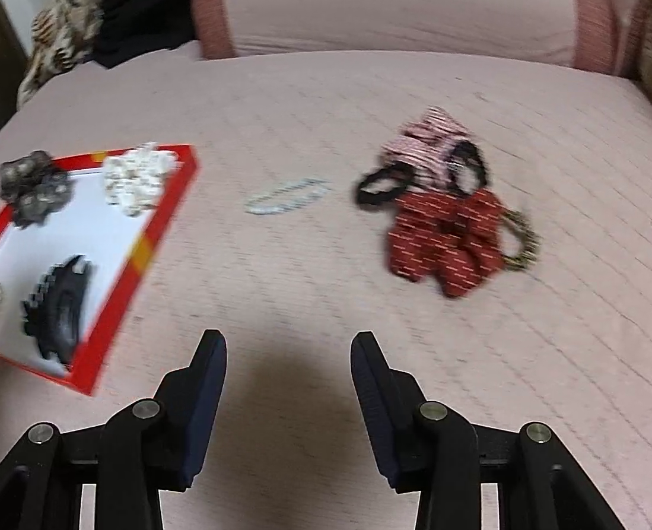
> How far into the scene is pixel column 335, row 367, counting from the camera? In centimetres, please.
22.7 centimetres.
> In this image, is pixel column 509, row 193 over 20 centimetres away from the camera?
Yes.
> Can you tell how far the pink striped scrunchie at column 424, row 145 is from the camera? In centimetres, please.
31.2 centimetres.
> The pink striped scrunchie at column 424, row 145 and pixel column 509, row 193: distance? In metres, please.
0.090 metres.
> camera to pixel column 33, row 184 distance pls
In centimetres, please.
32.6 centimetres.
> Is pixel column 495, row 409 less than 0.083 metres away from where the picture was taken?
No.
